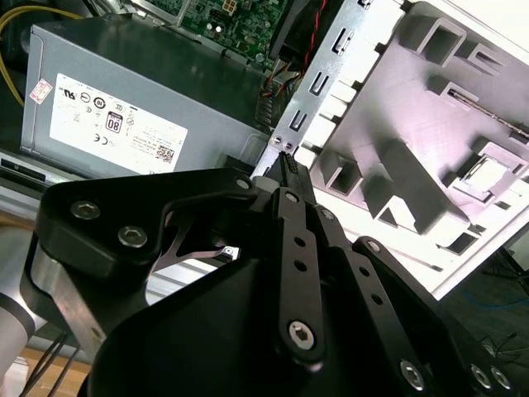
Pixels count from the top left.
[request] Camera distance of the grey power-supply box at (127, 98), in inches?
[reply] 7.4 inches
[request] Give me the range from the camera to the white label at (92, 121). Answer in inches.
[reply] 7.7 inches
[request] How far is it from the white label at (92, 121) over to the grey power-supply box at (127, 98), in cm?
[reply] 2.8 centimetres
